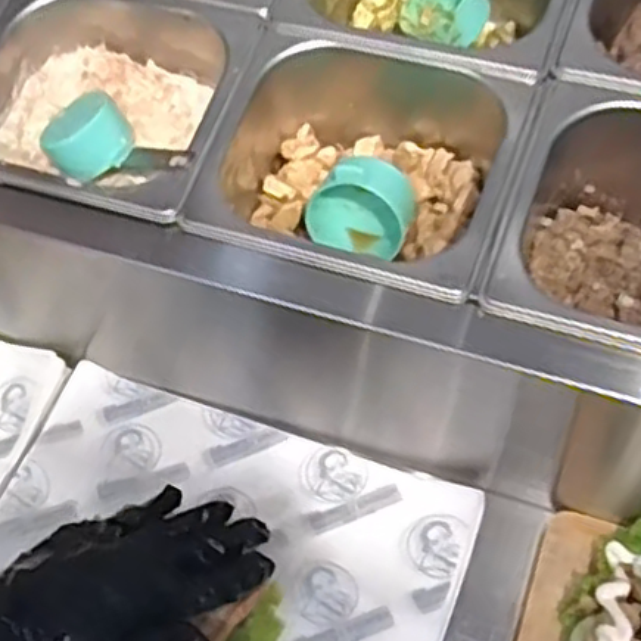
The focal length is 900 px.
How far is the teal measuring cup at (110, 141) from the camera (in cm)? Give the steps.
Endpoints: (80, 96), (182, 168)
True size ≈ 8.0 cm
Size in the image = √((182 - 80)² + (168 - 96)²) = 125 px
Depth = focal length · true size / size in the image = 900 · 8.0 / 125 = 57.6 cm
